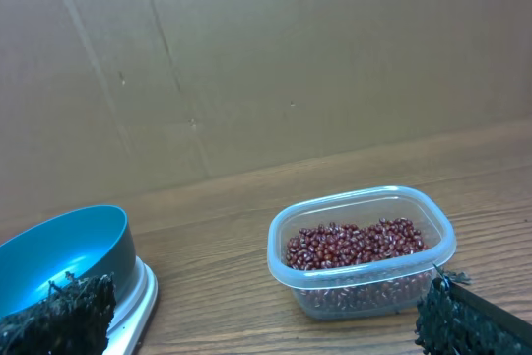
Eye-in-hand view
(1) how far r the fingers from the blue scoop at column 81, row 245
[A] 38.3 cm
[B] 22.5 cm
[C] 65.3 cm
Solution: A
